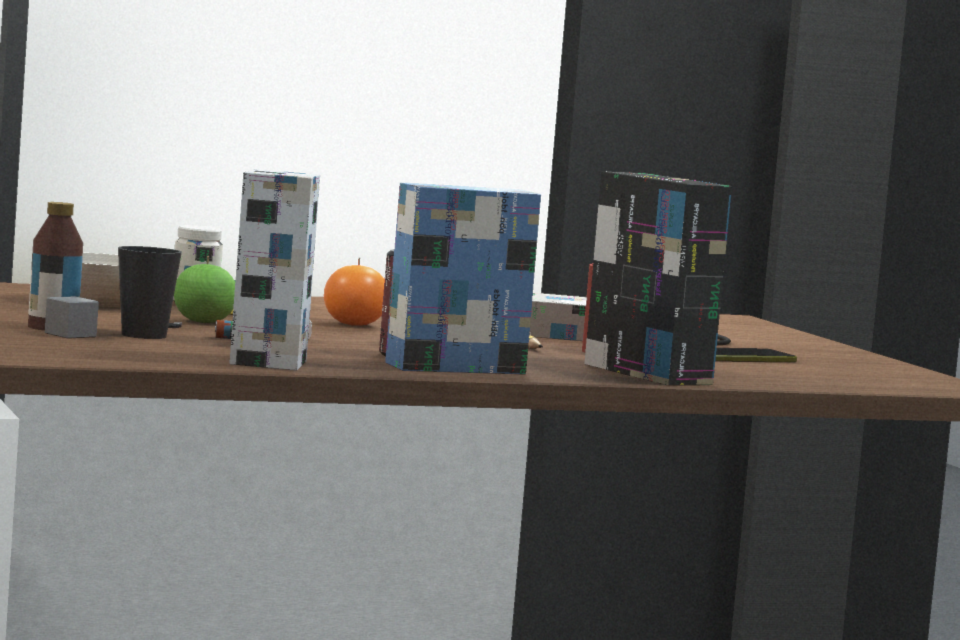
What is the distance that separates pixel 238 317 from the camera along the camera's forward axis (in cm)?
266.9

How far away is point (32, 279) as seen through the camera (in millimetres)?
2834

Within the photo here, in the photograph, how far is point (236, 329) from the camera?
267.1 centimetres

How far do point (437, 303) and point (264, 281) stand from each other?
0.203 meters

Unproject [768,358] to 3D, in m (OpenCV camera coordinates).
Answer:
(0.362, 0.048, 3.095)

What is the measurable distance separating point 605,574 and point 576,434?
0.271m

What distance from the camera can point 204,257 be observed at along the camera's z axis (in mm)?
3170

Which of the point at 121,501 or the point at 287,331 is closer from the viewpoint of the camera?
the point at 287,331

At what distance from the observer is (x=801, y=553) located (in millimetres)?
4440

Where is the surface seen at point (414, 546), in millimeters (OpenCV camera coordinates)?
(-150, 517, 5639)

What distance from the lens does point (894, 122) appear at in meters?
4.387

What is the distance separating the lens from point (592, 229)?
442.3 centimetres

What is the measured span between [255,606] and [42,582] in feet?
1.445

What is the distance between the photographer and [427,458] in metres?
6.830

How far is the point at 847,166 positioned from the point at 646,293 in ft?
5.321

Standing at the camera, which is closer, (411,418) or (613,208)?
(613,208)
